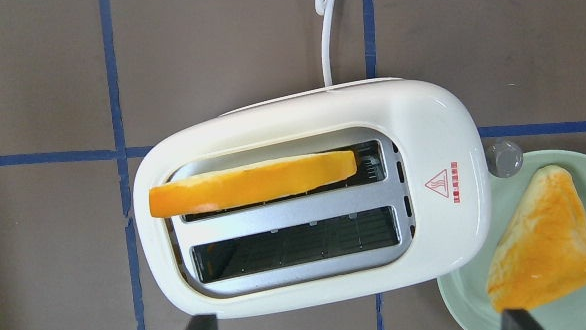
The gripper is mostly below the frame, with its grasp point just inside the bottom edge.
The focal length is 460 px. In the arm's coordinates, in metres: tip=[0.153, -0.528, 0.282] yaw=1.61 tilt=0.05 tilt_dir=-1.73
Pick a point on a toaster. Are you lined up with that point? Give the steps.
Toaster: at (392, 227)
Where the gripper would land: (352, 215)
Gap right in the image ≈ 0.026 m
Gap up in the image ≈ -0.003 m
Image right, in the arm's axes = (cos(yaw), sin(yaw)) = (cos(1.61), sin(1.61)) = (-0.039, 0.999)
Image up, in the arm's axes = (-sin(yaw), cos(yaw)) = (-0.999, -0.039)
Move = gap right · image right + gap up · image up = 0.026 · (-0.039, 0.999) + (-0.003) · (-0.999, -0.039) = (0.002, 0.026) m
Target = tip + move = (0.153, -0.528) + (0.002, 0.026) = (0.155, -0.502) m
Distance to move = √(0.002² + 0.026²) = 0.026 m
Lined up (within 0.02 m)? 0.026 ≥ 0.02, so no
